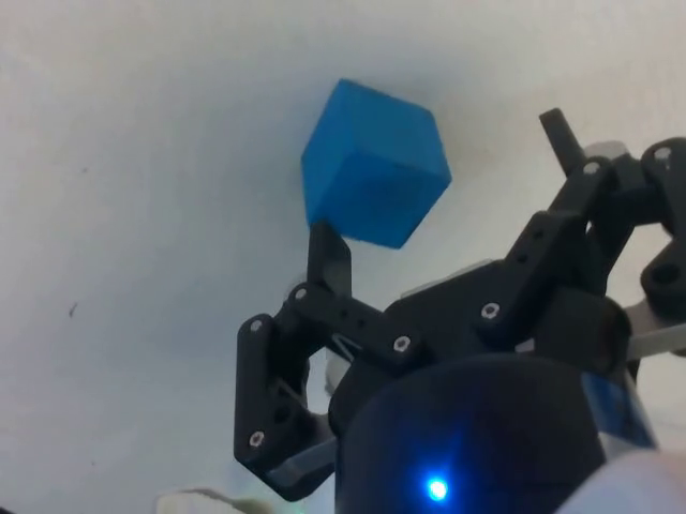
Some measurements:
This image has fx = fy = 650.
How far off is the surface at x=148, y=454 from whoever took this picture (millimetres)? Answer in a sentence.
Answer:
From where the picture was taken, the surface at x=148, y=454 is about 558 mm away.
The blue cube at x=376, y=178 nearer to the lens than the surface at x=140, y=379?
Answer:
yep
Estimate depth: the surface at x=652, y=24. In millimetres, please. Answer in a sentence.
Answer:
Looking through the camera, the surface at x=652, y=24 is about 290 mm away.
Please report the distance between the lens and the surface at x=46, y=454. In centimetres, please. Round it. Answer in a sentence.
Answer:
Relative to the camera, the surface at x=46, y=454 sits at a depth of 54 cm.
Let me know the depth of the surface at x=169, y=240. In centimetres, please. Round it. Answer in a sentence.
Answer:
Along the camera's viewing axis, the surface at x=169, y=240 is 36 cm out.
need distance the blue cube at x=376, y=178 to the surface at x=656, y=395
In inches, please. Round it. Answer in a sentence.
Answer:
Going straight from the blue cube at x=376, y=178 to the surface at x=656, y=395 covers 16 in.
